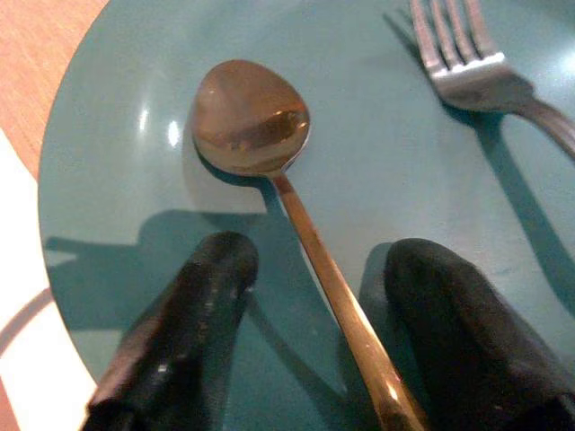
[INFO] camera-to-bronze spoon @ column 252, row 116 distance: 114 millimetres
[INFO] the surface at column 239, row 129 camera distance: 115 millimetres
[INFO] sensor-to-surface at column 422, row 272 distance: 85 millimetres
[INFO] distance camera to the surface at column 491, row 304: 67 millimetres
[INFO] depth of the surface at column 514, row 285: 100 millimetres
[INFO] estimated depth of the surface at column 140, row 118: 123 millimetres
